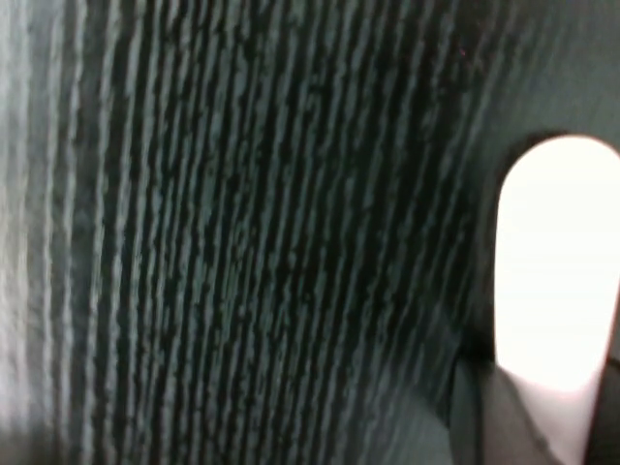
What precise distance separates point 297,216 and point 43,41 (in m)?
0.053

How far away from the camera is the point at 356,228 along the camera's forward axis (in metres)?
0.110

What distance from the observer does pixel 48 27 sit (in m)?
0.098

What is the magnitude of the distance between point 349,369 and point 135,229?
2.04 inches

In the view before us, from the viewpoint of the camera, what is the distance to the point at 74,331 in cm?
11.9

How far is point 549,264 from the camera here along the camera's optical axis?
0.112 m

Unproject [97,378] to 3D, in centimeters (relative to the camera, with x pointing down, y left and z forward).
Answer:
(2.9, 4.3, 12.3)

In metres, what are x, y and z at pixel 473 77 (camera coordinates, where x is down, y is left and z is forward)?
(-0.028, -0.029, 0.100)

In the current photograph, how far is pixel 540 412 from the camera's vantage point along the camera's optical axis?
122mm

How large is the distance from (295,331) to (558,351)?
0.053 m

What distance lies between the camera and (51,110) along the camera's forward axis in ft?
0.337

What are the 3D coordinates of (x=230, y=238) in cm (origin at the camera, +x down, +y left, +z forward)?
(0.0, 1.4, 11.1)

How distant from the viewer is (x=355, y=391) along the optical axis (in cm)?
12.3

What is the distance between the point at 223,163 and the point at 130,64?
0.023m

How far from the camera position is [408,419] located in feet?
0.413

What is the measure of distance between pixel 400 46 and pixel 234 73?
0.093ft

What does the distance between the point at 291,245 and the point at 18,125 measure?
5.3 centimetres

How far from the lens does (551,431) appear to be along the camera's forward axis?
123 mm
